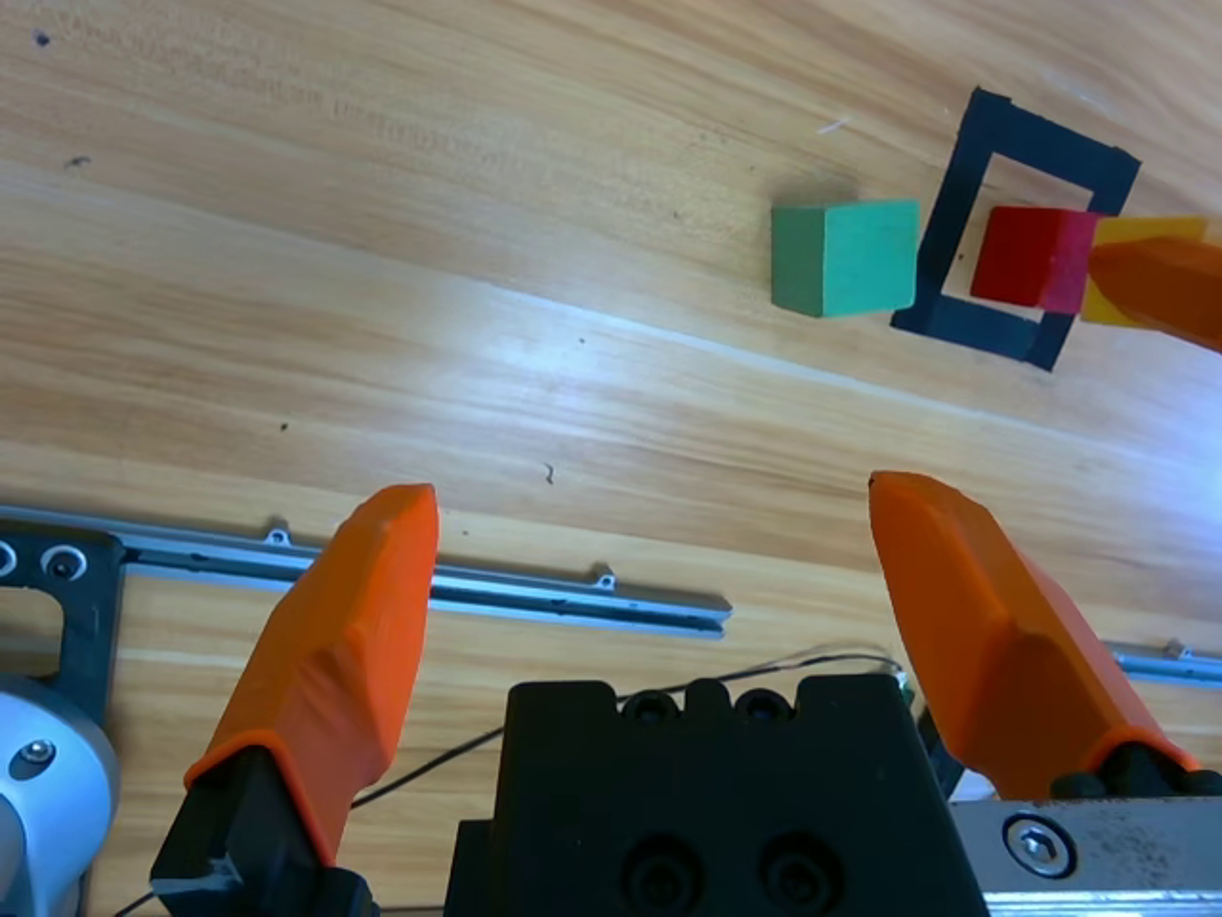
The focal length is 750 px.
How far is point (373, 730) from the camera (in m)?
0.099
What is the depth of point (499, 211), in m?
0.276
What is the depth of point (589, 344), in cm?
30.2
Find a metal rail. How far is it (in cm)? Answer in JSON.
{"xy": [478, 583], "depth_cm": 31.1}
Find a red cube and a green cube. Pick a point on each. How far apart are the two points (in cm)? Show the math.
Red cube: at (1032, 256), depth ≈ 31.2 cm
Green cube: at (844, 256), depth ≈ 27.5 cm
Difference in the image plane ≈ 9.1 cm
Depth difference = 31.2 - 27.5 = 3.7 cm
Straight-line distance = sqrt(difference in the image plane^2 + depth difference^2) = sqrt(9.1^2 + 3.7^2) = 9.8 cm
